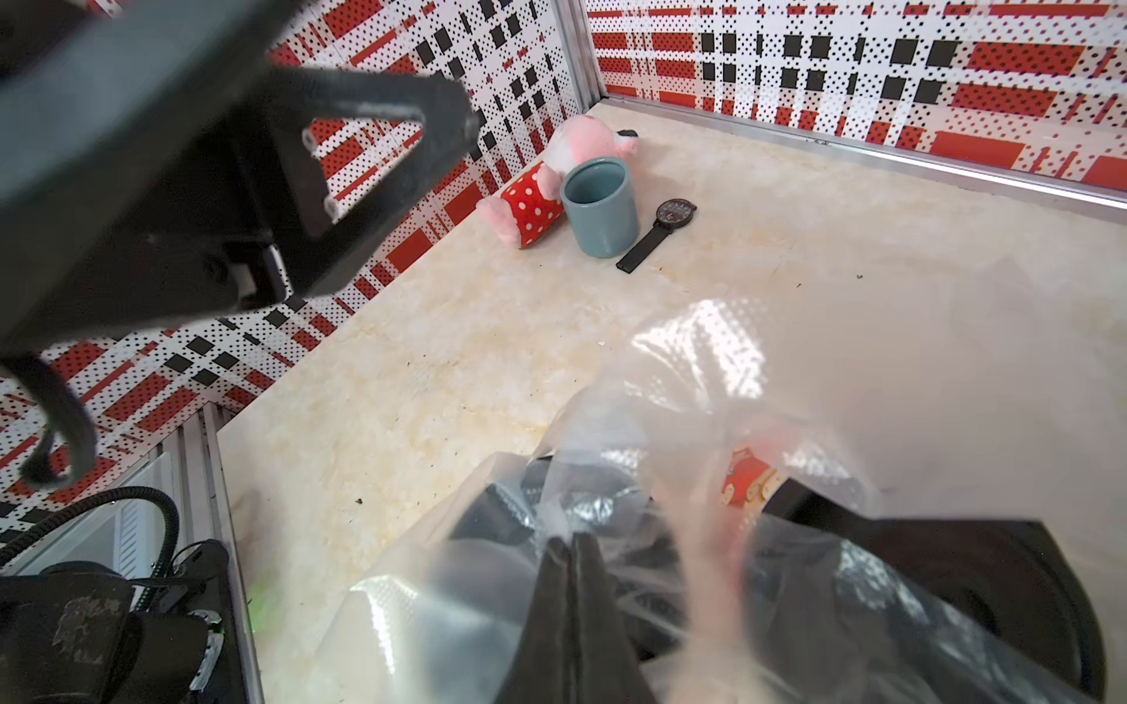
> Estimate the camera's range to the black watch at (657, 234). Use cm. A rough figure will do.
Roughly 45 centimetres.
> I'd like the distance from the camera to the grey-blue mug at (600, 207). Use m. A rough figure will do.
Estimated at 0.40 metres.
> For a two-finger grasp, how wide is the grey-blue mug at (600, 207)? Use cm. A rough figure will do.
Roughly 7 centimetres.
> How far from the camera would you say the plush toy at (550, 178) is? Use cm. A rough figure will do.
The plush toy at (550, 178) sits about 44 centimetres away.
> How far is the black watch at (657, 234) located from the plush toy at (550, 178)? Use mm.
Somewhere around 134 millimetres.
